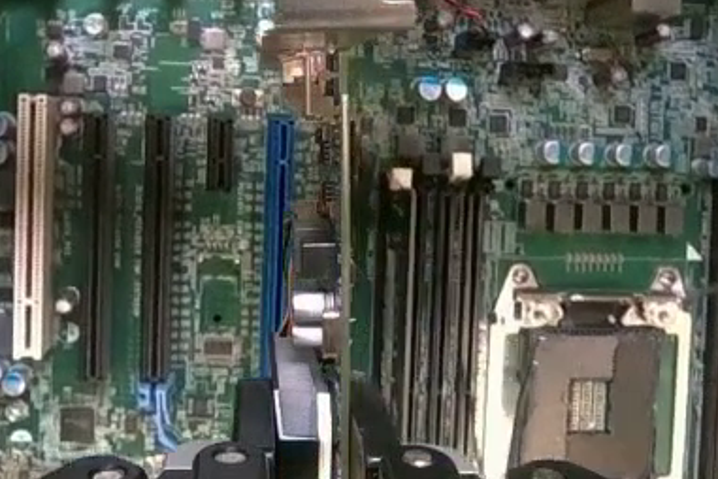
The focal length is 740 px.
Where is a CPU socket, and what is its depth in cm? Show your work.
Location: (587, 391)
Endpoints: (477, 382), (690, 387)
Size in pixels = √((690 − 477)² + (387 − 382)²) = 213 px
True size ≈ 8.0 cm
Depth = focal length × true size ÷ size in pixels = 740 × 8.0 ÷ 213 = 27.8 cm
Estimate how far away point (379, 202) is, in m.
0.26
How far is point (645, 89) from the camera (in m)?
0.27
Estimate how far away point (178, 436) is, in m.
0.26
